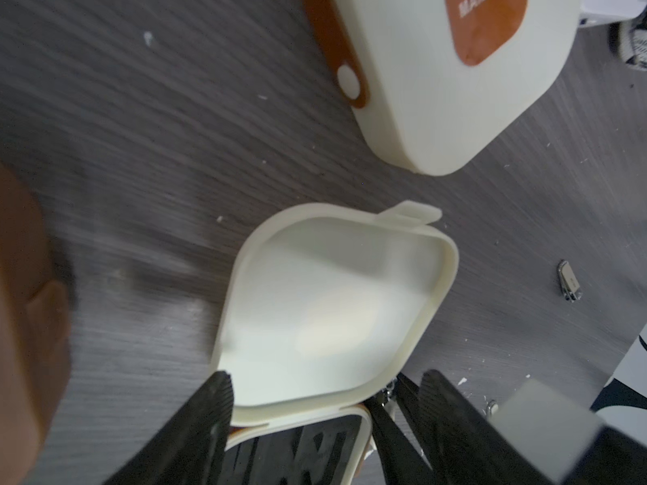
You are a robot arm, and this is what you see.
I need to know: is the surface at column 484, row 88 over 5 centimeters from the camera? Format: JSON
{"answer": true}
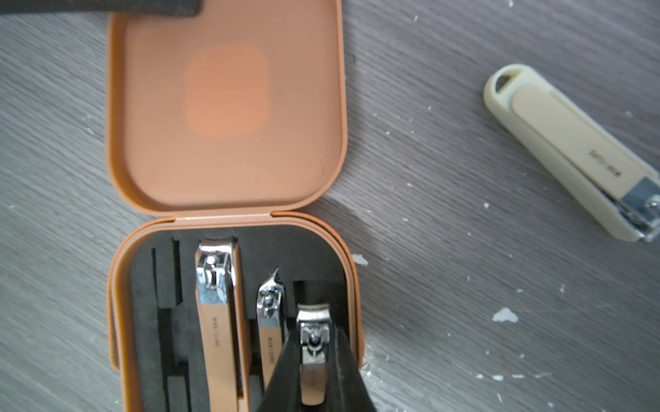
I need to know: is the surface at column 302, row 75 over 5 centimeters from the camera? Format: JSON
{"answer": true}
